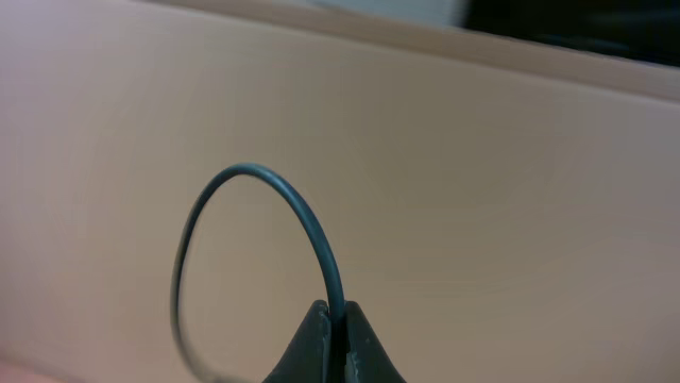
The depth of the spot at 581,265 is 42 centimetres.
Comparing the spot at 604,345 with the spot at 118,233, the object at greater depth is the spot at 118,233.
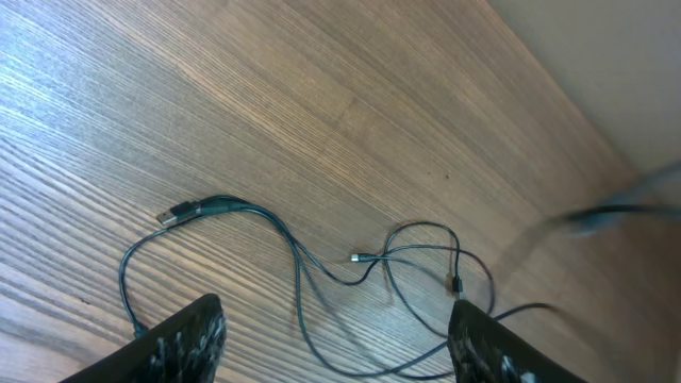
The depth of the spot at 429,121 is 46 centimetres.
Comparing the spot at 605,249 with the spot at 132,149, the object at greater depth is the spot at 605,249.
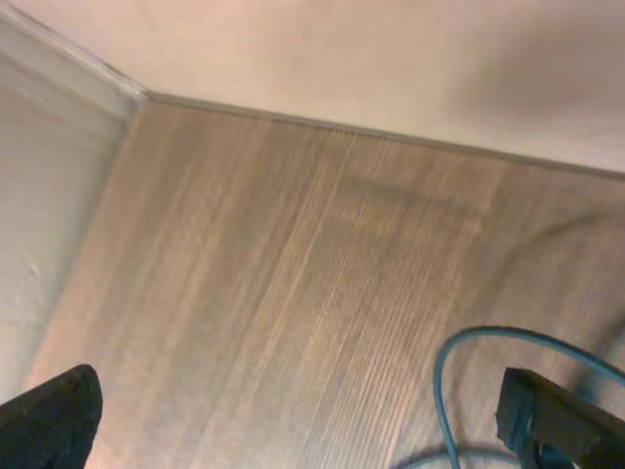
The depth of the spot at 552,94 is 17 centimetres.
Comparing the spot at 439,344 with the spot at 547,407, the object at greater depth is the spot at 439,344.
